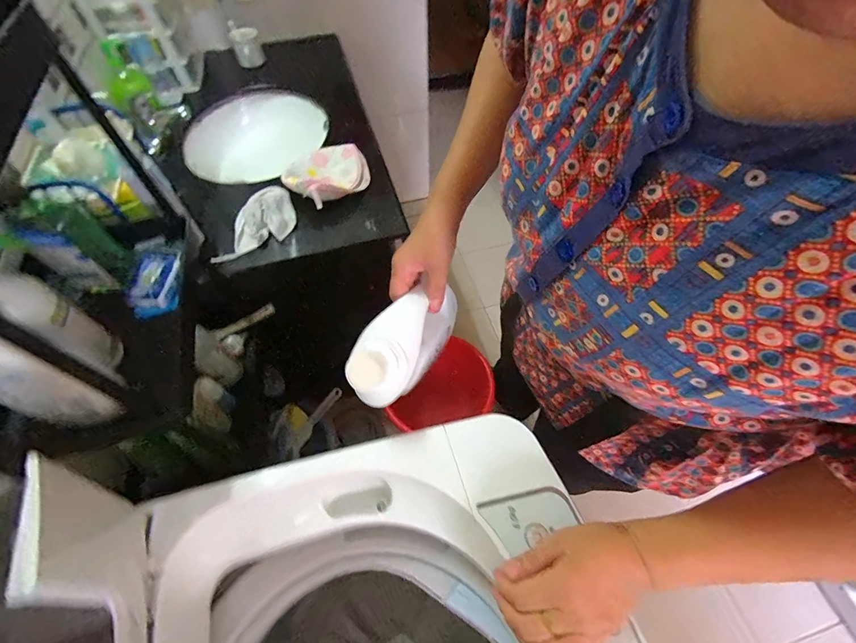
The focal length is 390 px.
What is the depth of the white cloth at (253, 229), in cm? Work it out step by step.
Edge pixels: (210, 259), (296, 226)
Actual size ≈ 18.2 cm
Size in the image = √((296 - 210)² + (259 - 226)²) = 92 px
Distance = focal length · actual size / size in the image = 390 · 18.2 / 92 = 77.2 cm
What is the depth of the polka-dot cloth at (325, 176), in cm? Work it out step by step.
Edge pixels: (288, 189), (364, 155)
Actual size ≈ 18.2 cm
Size in the image = √((364 - 288)² + (189 - 155)²) = 83 px
Distance = focal length · actual size / size in the image = 390 · 18.2 / 83 = 85.5 cm
